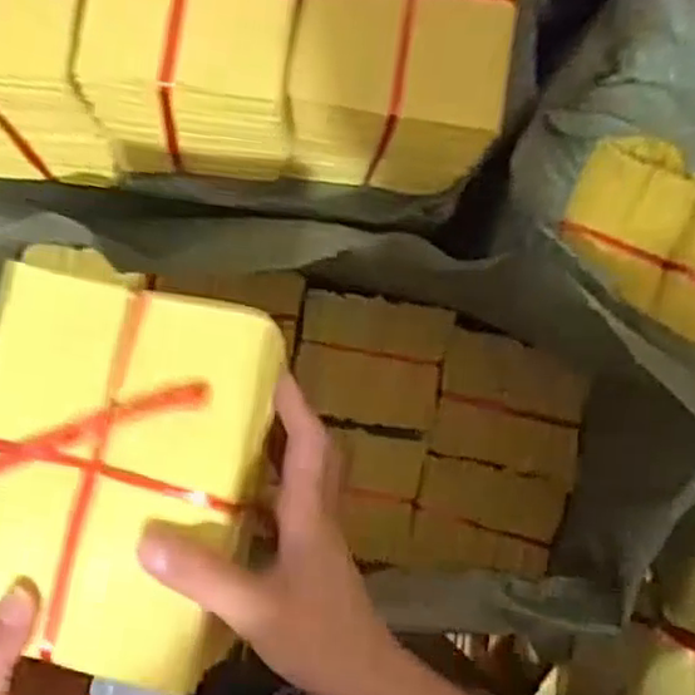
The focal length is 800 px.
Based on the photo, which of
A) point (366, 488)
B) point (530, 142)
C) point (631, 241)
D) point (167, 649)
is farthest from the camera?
point (366, 488)

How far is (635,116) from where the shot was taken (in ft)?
1.95

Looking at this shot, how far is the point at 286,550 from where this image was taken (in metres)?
0.34

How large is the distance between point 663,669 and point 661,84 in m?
0.42

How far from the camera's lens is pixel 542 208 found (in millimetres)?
572

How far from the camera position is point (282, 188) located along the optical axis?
59.8 cm

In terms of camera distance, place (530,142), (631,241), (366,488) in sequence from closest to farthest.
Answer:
(530,142), (631,241), (366,488)

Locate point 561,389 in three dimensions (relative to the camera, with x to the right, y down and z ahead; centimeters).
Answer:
(19.2, 4.0, 74.5)

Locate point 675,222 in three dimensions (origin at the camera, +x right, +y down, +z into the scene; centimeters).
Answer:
(24.3, -9.2, 62.7)

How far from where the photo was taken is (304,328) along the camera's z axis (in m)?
0.76

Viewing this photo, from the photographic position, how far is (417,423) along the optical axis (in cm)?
74.5

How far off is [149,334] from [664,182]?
0.44 metres

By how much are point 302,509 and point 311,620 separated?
4.9cm

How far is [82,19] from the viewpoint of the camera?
45.1 cm

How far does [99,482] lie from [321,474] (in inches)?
4.01

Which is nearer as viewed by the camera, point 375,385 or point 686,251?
point 686,251

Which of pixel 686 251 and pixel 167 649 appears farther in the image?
pixel 686 251

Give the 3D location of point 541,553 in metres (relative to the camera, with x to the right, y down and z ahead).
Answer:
(0.177, 0.192, 0.749)

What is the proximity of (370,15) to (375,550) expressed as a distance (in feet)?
1.48

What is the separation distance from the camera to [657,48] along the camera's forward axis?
595 millimetres

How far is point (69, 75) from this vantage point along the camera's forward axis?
44.7cm

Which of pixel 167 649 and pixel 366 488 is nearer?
pixel 167 649

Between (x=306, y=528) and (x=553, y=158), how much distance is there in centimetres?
34.7
